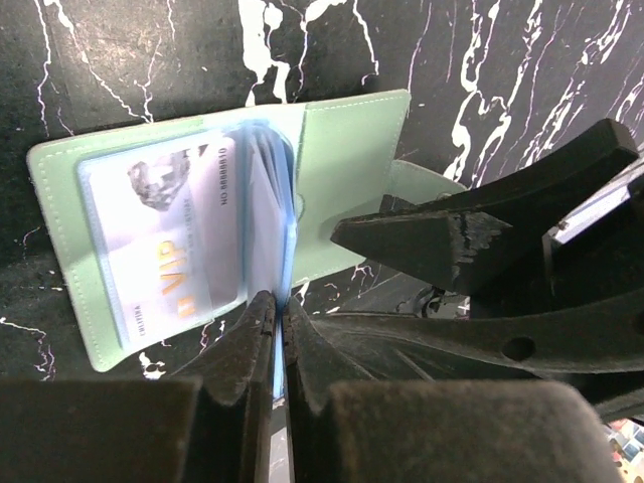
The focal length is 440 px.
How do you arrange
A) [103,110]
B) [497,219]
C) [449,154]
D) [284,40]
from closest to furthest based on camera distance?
1. [103,110]
2. [284,40]
3. [497,219]
4. [449,154]

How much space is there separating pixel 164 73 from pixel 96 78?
0.071 ft

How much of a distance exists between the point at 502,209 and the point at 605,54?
245 millimetres

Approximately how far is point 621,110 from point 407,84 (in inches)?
12.85

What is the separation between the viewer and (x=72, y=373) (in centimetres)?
18.2

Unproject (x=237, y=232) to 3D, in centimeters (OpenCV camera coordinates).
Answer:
(-3.8, -0.4, 19.6)

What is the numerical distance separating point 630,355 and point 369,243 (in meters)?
0.117

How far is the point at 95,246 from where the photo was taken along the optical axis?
0.504 ft

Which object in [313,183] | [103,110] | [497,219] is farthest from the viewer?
[313,183]

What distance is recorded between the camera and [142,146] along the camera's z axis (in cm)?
14.5

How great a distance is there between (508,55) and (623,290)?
0.551 ft

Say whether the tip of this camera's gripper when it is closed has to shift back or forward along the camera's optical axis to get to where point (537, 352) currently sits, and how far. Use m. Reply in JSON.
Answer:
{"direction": "back", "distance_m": 0.018}

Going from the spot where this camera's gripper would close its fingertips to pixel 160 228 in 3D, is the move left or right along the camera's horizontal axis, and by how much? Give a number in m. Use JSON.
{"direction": "left", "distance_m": 0.049}

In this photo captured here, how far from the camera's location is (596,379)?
5.04 inches

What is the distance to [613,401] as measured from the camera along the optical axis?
125 millimetres

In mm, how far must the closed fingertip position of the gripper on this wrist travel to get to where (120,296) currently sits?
72

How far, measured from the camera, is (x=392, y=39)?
0.638 feet

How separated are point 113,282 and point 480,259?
160mm

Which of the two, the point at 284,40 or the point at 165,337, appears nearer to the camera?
the point at 284,40

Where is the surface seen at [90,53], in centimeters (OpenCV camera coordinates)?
(-6.7, -5.5, 12.1)

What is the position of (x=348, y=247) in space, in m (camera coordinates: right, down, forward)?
(0.013, 0.003, 0.218)

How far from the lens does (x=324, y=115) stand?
0.629ft

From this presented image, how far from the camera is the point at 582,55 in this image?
320 mm

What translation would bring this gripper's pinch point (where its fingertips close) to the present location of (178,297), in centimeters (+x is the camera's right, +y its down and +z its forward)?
(-5.0, 0.6, 4.5)

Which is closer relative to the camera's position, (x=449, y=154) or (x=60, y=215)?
(x=60, y=215)

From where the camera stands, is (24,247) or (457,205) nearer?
(24,247)

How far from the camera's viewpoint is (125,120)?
13.8cm
